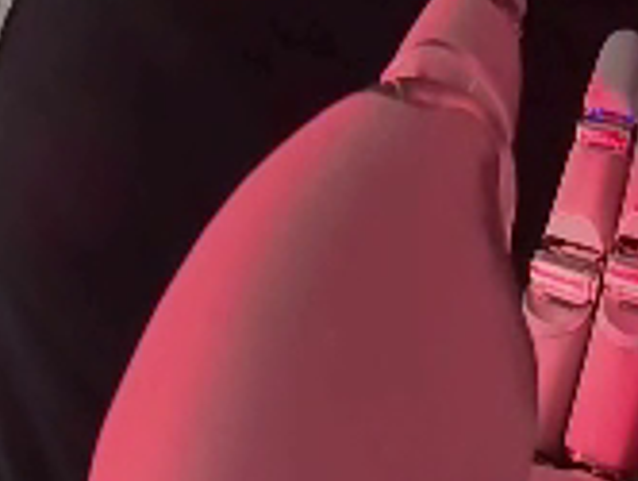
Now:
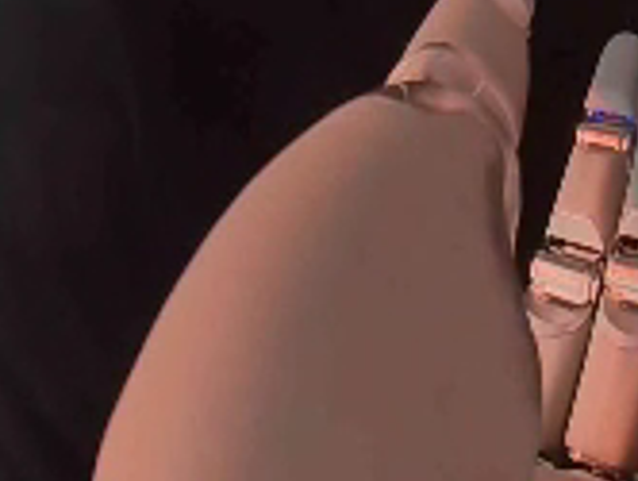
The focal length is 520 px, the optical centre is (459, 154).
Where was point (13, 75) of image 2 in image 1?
[82, 106]
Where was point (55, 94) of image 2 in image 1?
[126, 122]
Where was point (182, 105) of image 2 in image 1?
[255, 124]
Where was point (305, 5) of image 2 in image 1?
[373, 16]
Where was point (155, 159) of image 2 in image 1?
[230, 179]
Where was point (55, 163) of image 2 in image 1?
[129, 189]
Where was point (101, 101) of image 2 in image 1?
[173, 126]
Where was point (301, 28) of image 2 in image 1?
[370, 39]
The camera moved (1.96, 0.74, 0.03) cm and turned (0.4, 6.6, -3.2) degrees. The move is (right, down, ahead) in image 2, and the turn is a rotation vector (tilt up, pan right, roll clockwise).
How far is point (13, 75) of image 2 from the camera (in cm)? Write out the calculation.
In image 1: (82, 106)
Lens distortion: too large to triangulate
Estimated depth ≈ 70.8 cm
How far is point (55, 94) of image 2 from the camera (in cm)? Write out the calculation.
In image 1: (126, 122)
Lens distortion: too large to triangulate
Estimated depth ≈ 68.6 cm
